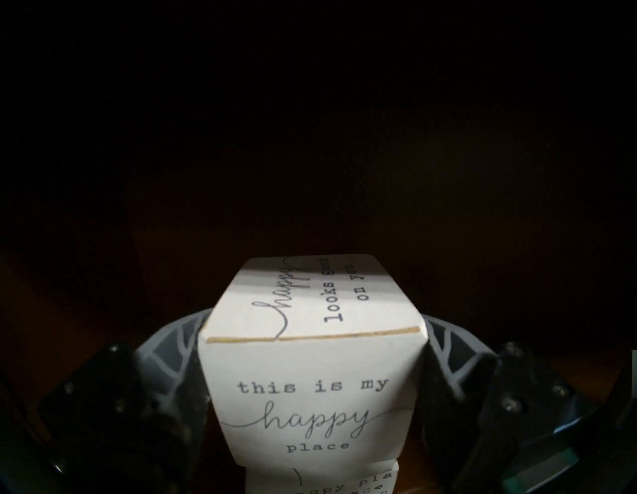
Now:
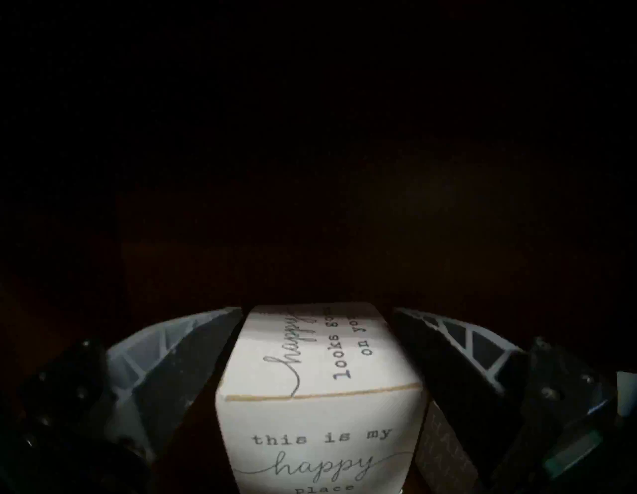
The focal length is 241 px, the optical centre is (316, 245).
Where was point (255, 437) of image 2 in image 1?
[240, 385]
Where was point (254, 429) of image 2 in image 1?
[239, 376]
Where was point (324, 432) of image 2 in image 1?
[314, 380]
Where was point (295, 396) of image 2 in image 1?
[280, 337]
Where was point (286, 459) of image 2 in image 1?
[275, 410]
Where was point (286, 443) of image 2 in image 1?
[273, 392]
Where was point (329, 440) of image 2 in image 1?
[319, 390]
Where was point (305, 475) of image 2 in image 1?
[296, 429]
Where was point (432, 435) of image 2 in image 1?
hidden
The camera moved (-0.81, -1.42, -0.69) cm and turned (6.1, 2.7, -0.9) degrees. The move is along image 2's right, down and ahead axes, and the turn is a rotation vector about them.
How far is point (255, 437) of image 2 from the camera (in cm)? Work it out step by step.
Match in image 1: (240, 385)
Lens distortion: too large to triangulate
Depth ≈ 7.9 cm
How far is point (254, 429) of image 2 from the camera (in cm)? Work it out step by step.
Match in image 1: (239, 376)
Lens distortion: too large to triangulate
Depth ≈ 7.8 cm
